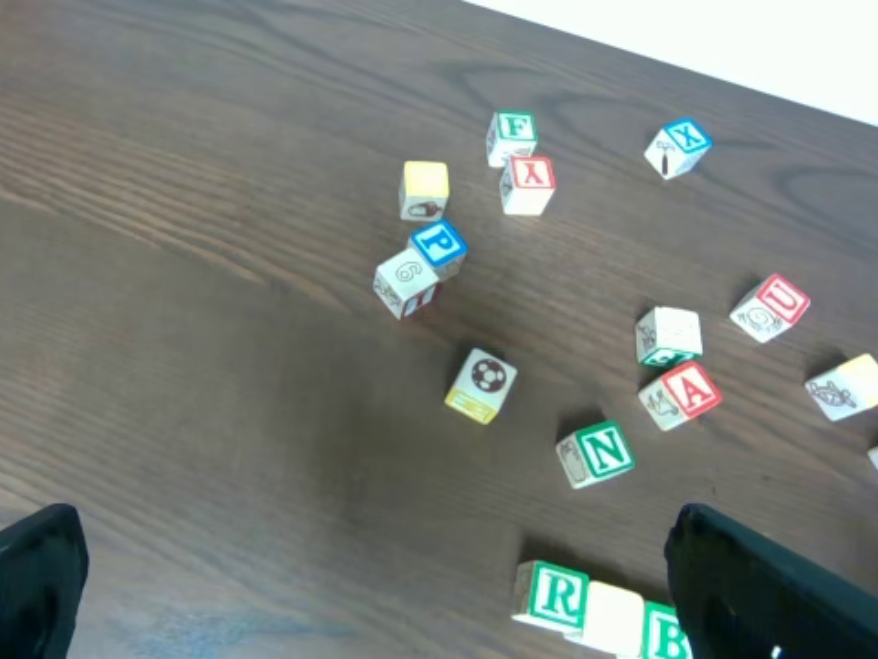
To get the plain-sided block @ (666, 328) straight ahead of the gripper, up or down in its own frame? Down.
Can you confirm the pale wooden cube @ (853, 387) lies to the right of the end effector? Yes.
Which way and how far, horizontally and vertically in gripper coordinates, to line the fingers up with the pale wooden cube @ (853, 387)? Right 12.2 inches; down 5.0 inches.
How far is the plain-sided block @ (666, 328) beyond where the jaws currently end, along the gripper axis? 10.8 inches.
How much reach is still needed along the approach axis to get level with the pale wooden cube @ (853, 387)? 10.0 inches.
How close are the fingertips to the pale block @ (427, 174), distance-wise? 14.0 inches.
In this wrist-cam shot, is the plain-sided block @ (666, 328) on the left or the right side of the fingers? Right.
